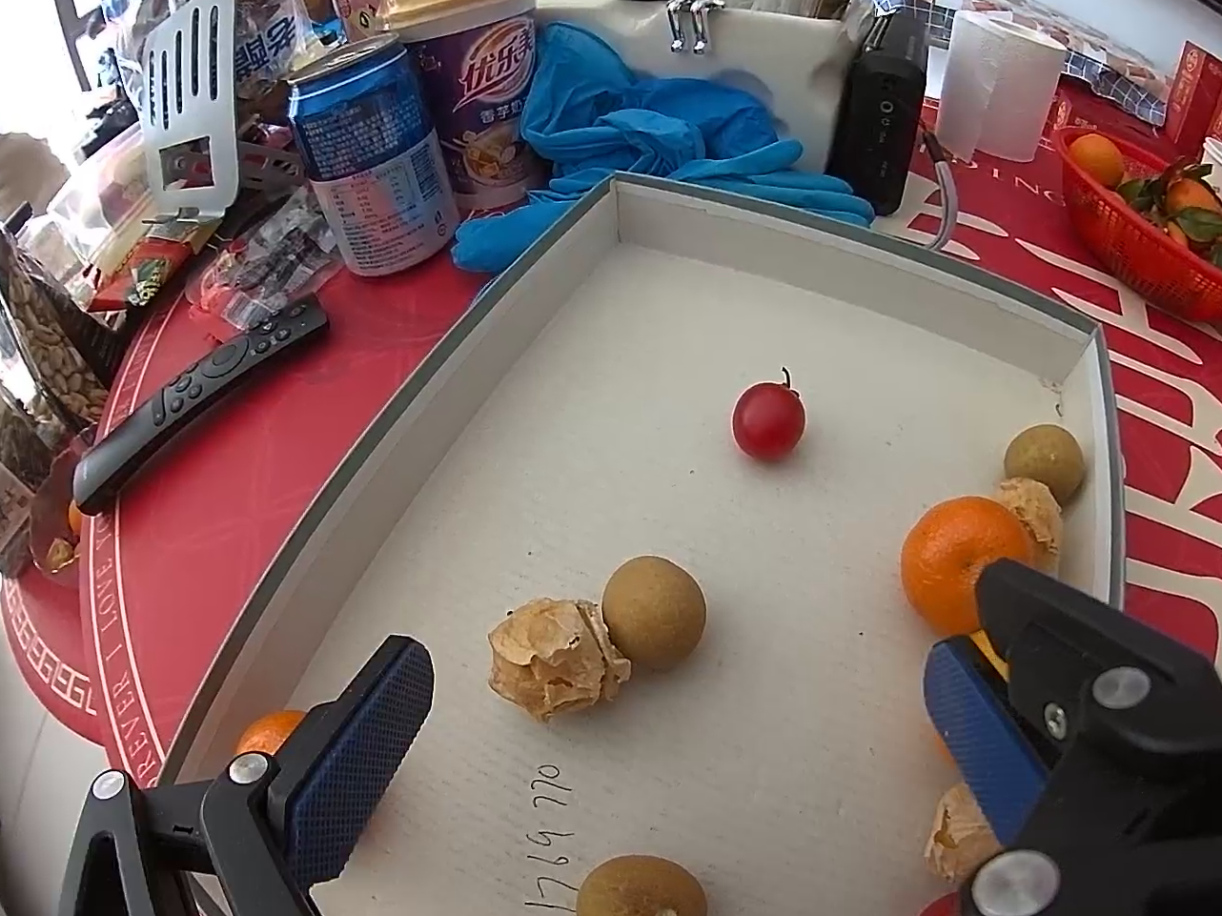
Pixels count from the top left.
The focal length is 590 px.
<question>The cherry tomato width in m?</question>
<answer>0.023m</answer>
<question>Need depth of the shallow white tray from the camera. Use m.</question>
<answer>0.195m</answer>
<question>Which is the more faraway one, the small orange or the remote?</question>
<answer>The remote</answer>
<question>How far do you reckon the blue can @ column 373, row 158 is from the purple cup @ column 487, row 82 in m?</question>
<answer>0.066m</answer>
